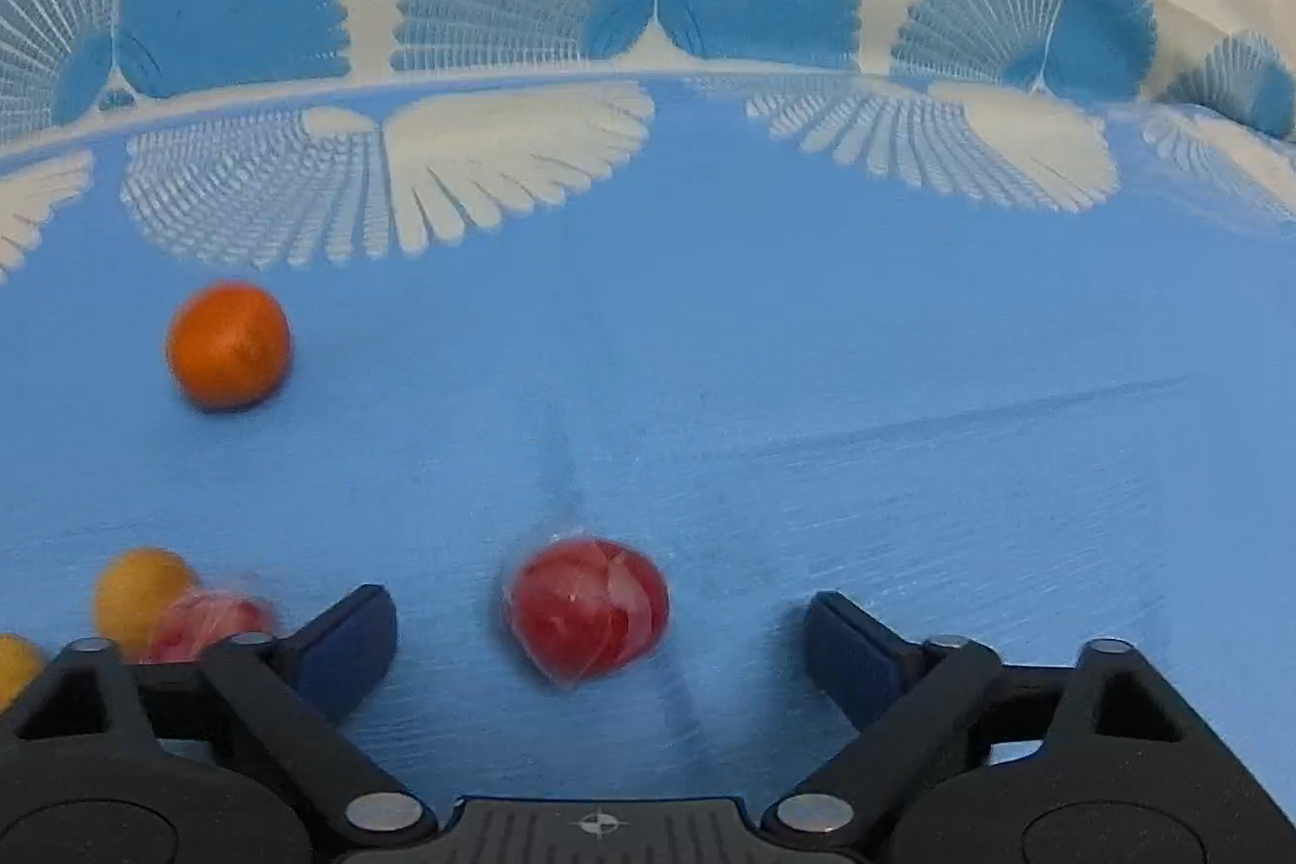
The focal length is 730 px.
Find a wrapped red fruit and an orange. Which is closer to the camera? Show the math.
Wrapped red fruit: at (589, 619), depth: about 13.8 cm
Orange: at (229, 345), depth: about 18.3 cm
Comparison: 13.8 < 18.3
Closer: wrapped red fruit
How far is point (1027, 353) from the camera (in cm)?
21.4
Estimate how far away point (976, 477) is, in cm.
17.7
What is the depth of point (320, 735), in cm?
6.9
